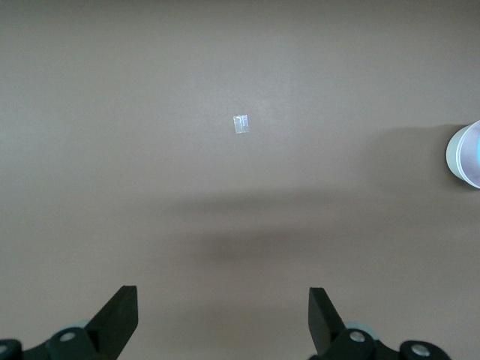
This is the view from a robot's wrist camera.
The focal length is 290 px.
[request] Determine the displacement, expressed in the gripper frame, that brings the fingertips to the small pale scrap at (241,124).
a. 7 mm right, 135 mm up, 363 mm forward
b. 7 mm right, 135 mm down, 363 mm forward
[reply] a. 7 mm right, 135 mm up, 363 mm forward
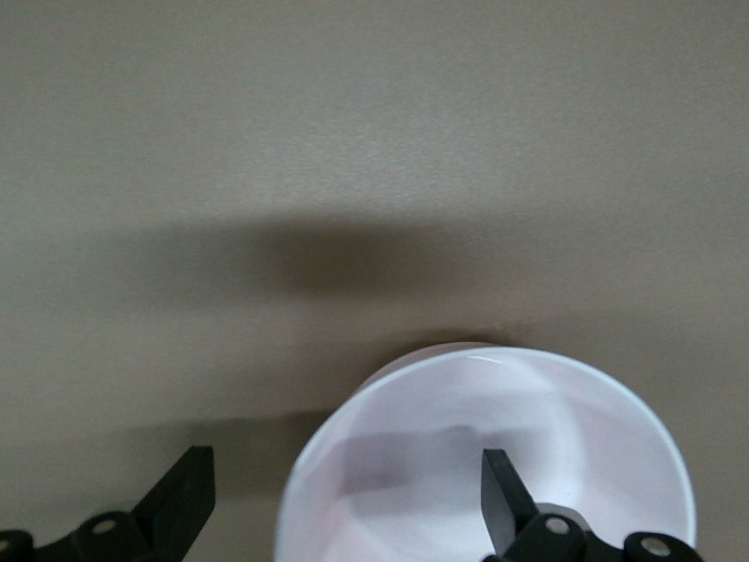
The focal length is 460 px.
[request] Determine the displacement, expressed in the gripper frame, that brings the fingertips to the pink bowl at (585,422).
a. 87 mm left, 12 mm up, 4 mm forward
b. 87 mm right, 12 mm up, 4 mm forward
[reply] b. 87 mm right, 12 mm up, 4 mm forward
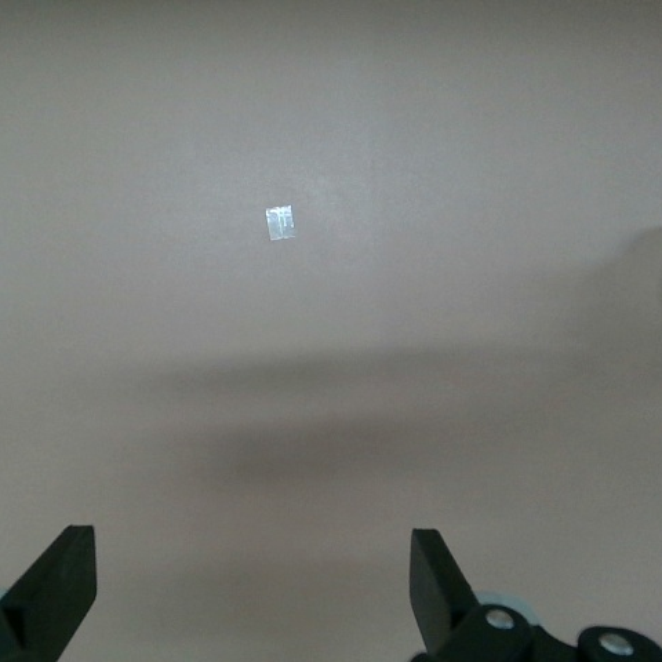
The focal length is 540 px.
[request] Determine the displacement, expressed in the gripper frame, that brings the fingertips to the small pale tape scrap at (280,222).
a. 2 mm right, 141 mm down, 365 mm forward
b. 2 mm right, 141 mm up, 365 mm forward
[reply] b. 2 mm right, 141 mm up, 365 mm forward
